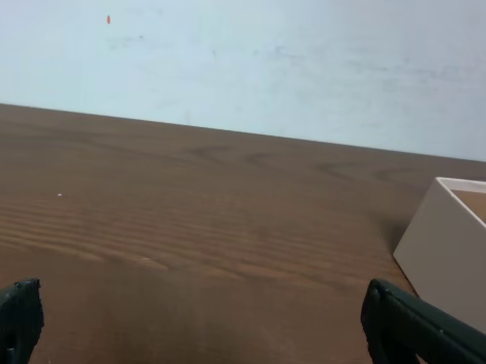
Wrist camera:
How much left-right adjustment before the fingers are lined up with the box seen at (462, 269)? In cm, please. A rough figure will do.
21 cm to the right
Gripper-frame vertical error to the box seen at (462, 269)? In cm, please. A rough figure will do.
11 cm down
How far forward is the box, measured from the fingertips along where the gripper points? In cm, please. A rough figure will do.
14 cm
